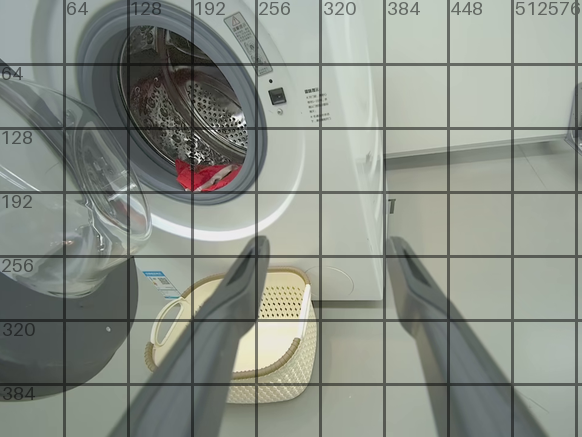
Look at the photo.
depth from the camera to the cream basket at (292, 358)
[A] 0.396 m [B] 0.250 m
A
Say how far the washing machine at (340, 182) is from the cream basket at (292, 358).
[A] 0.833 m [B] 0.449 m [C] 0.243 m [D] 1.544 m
C
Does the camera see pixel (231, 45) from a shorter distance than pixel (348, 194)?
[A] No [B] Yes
B
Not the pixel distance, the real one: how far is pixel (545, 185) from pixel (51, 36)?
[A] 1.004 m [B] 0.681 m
A
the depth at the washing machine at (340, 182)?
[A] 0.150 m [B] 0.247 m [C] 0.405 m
C
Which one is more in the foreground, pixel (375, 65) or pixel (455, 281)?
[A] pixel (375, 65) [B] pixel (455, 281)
B
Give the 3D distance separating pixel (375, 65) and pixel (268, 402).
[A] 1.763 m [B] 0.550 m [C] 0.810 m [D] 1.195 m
C
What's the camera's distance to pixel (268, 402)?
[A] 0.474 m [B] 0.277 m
A
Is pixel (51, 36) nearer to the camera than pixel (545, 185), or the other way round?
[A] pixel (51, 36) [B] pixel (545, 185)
A
